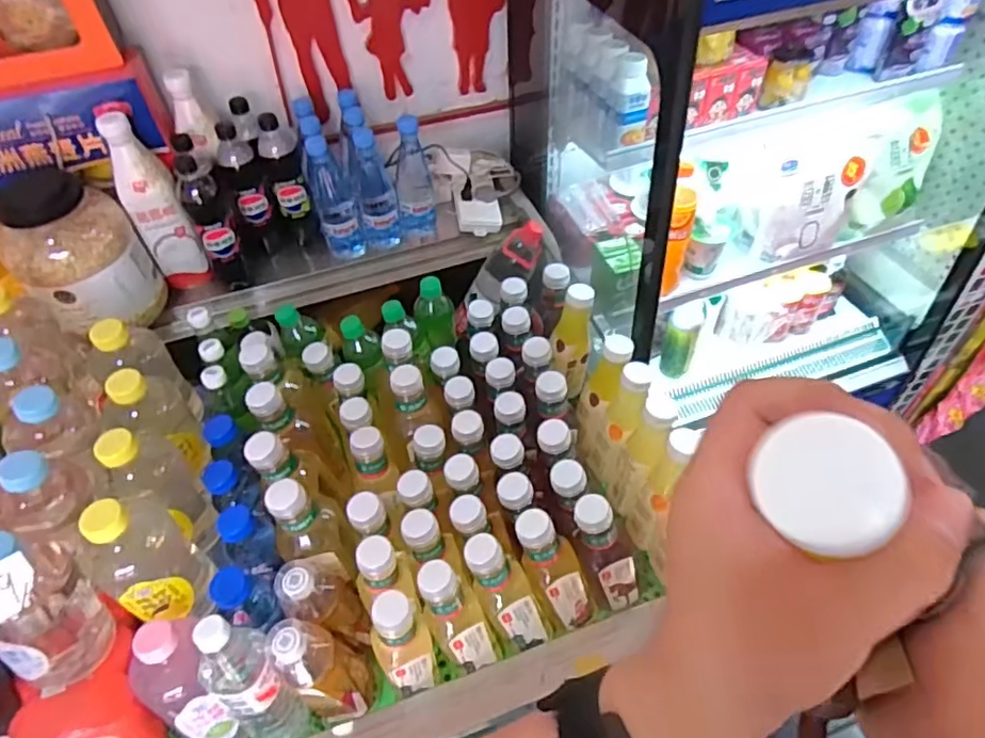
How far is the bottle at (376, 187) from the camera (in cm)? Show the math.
Edge pixels: (359, 127), (390, 248)
Real size ≈ 22.4 cm
Apparent size = √((390 - 359)² + (248 - 127)²) = 125 px
Focal length ≈ 630 px
Distance from the camera = focal length · real size / apparent size = 630 · 22.4 / 125 = 112.9 cm
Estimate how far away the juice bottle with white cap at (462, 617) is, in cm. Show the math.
Edge pixels: (426, 562), (480, 668)
Real size ≈ 13.7 cm
Apparent size = √((480 - 426)² + (668 - 562)²) = 119 px
Distance from the camera = focal length · real size / apparent size = 630 · 13.7 / 119 = 72.5 cm
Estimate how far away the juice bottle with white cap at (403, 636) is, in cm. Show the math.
Edge pixels: (384, 591), (420, 691)
Real size ≈ 11.8 cm
Apparent size = √((420 - 384)² + (691 - 591)²) = 106 px
Distance from the camera = focal length · real size / apparent size = 630 · 11.8 / 106 = 70.1 cm
